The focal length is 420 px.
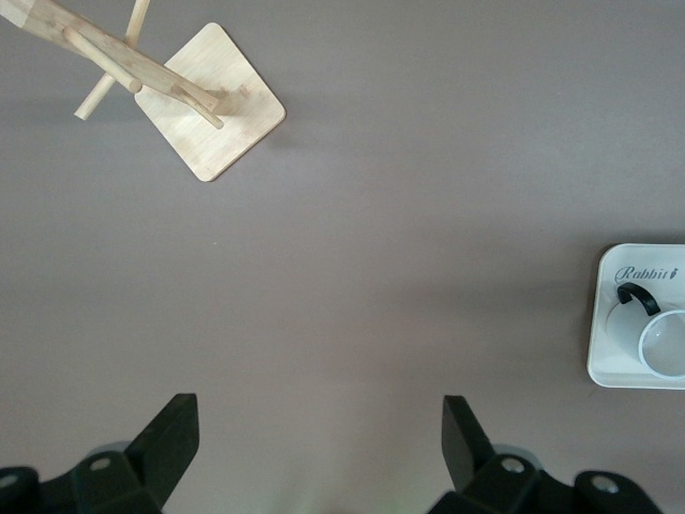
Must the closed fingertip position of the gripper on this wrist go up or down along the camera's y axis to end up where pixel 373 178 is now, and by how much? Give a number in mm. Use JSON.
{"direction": "up", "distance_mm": 183}

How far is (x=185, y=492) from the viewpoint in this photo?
0.707 metres

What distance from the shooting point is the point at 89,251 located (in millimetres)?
643

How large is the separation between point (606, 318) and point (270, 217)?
52.1 centimetres

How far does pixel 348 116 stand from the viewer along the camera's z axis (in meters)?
0.590

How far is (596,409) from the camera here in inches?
25.39

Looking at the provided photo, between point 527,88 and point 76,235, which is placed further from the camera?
point 76,235

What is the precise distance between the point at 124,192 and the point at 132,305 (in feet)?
0.583

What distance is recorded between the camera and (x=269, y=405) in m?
0.671

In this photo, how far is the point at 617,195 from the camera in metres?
0.589

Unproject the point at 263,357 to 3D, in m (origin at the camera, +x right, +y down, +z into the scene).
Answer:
(-0.130, 0.151, 0.658)

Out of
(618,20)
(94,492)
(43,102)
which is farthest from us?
(43,102)

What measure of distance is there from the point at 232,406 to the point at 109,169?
41.6 centimetres

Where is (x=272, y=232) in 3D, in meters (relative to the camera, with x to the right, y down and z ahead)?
(-0.110, -0.043, 0.623)

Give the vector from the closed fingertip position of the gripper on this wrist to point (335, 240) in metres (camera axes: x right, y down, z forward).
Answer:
(-0.005, -0.094, 0.457)

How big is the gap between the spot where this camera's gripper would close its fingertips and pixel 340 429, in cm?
55.0

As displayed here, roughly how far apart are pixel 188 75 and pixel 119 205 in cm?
22.1

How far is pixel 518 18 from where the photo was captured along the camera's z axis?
0.556m

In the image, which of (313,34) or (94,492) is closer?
(94,492)

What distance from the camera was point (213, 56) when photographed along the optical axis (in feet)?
1.893

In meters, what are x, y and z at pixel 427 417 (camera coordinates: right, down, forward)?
(0.130, 0.248, 0.661)

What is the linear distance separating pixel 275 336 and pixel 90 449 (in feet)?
1.272

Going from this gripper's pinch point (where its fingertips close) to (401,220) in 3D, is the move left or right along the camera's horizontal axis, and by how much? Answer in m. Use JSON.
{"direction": "right", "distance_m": 0.093}

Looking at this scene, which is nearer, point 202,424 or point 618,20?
point 618,20

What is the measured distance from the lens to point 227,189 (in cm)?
61.6

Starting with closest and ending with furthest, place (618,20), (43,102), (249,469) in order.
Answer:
(618,20) → (43,102) → (249,469)

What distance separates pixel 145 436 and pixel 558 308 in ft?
2.063
